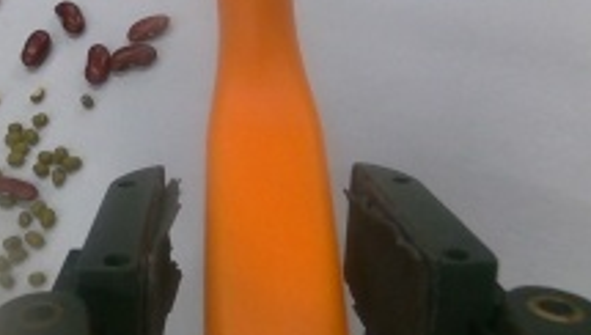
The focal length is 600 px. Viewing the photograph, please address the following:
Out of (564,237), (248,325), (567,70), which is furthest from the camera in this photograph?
(567,70)

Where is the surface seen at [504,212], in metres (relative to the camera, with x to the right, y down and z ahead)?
(0.057, 0.013, 0.176)

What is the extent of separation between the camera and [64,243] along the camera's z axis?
0.546ft

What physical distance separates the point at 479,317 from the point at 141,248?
4.2 centimetres

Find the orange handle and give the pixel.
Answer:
(262, 190)

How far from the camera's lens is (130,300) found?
70 mm

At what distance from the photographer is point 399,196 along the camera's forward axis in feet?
0.304

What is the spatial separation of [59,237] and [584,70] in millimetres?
168

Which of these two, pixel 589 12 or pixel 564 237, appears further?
pixel 589 12

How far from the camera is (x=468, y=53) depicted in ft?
0.663

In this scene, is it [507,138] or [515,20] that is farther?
[515,20]

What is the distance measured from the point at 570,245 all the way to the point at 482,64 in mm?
62

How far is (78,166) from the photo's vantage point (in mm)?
177

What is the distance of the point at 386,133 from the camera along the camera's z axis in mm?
187

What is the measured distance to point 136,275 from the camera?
70 mm

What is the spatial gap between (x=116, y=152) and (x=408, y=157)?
88 millimetres

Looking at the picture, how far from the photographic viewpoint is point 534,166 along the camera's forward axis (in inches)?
7.22

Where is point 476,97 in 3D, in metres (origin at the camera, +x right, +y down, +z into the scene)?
(0.055, -0.021, 0.194)
